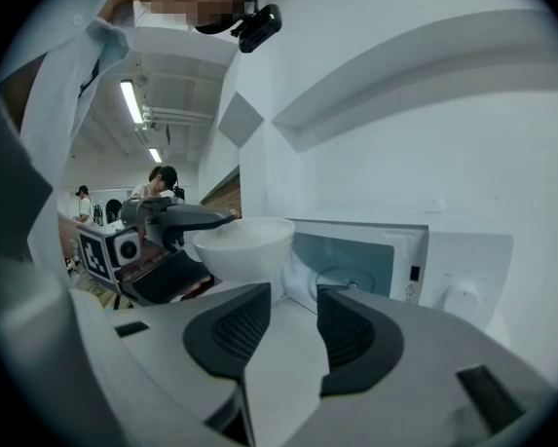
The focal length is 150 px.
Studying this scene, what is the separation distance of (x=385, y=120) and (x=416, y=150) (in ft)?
0.481

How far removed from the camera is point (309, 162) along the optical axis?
0.651 m

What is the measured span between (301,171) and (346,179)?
10.42 inches

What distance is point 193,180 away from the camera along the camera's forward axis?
4.324 meters

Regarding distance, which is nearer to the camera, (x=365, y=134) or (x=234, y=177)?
(x=365, y=134)

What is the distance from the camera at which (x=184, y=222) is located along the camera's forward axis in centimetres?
14.2

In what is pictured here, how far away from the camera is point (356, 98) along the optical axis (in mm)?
391

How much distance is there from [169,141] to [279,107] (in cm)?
407.8

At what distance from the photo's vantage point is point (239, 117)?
2.190ft

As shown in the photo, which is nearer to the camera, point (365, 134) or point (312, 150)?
point (365, 134)

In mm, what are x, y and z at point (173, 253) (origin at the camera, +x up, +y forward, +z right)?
(-42, 177, -142)

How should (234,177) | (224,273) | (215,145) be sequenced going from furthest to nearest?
(215,145), (234,177), (224,273)

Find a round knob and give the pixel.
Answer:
(462, 300)

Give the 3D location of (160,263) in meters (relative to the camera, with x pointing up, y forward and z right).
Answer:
(-0.051, 0.156, -0.148)

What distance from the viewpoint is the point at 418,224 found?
132mm

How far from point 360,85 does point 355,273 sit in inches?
25.67

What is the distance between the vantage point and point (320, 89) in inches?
15.37

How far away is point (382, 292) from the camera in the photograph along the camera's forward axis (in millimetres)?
301
